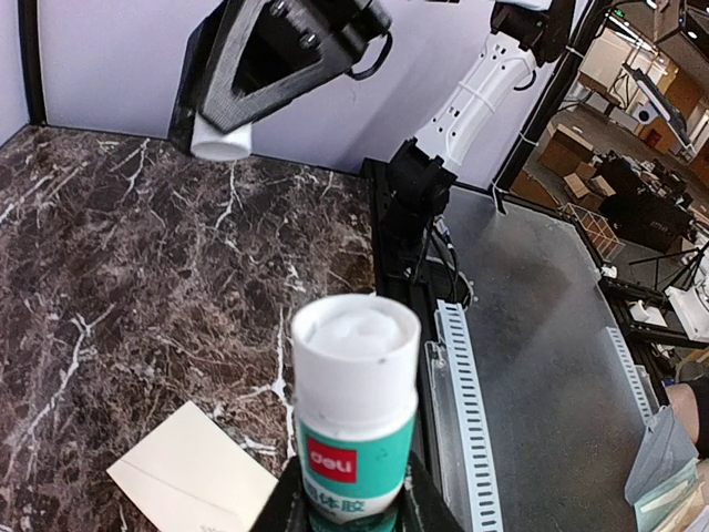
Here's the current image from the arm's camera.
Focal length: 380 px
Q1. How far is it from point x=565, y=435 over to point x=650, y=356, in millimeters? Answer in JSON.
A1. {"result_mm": 356}

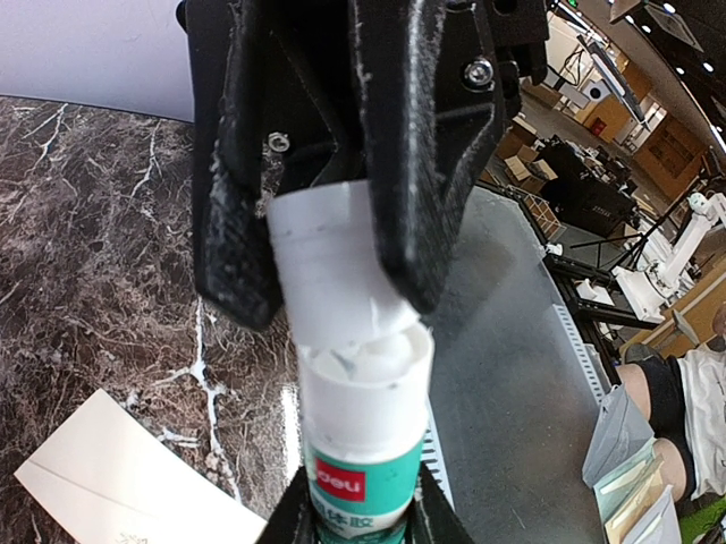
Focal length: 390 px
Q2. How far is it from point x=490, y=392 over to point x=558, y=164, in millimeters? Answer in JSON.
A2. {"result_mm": 3426}

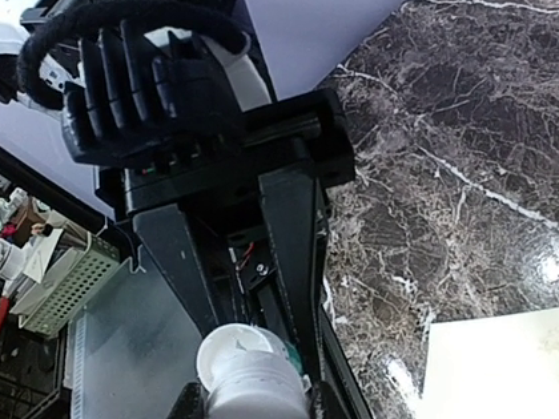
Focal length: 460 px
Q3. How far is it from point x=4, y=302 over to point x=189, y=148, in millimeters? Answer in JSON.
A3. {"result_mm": 2949}

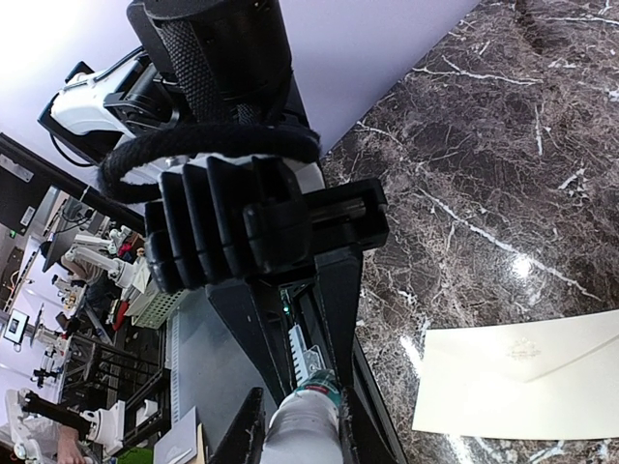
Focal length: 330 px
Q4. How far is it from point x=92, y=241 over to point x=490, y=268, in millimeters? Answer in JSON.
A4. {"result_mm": 1270}

